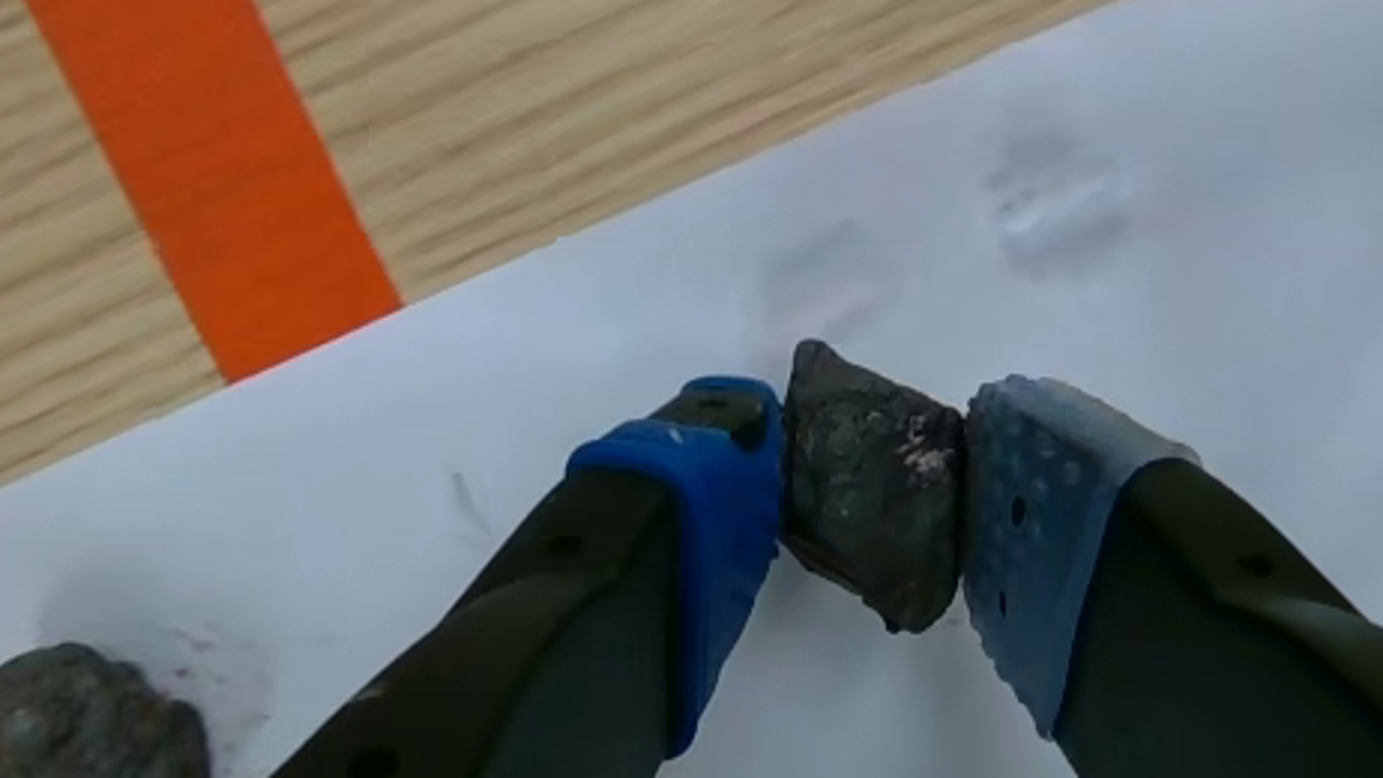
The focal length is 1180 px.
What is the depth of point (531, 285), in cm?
12.4
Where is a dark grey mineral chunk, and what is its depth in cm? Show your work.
Location: (872, 474)
Edges: (785, 487), (962, 487)
Apparent size = 962 − 785 = 177 px
Physical size ≈ 2.2 cm
Depth = focal length × physical size ÷ apparent size = 1180 × 2.2 ÷ 177 = 14.7 cm
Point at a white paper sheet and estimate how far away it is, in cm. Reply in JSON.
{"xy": [1213, 270], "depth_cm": 13.3}
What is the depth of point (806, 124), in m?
0.125
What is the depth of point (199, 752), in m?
0.124
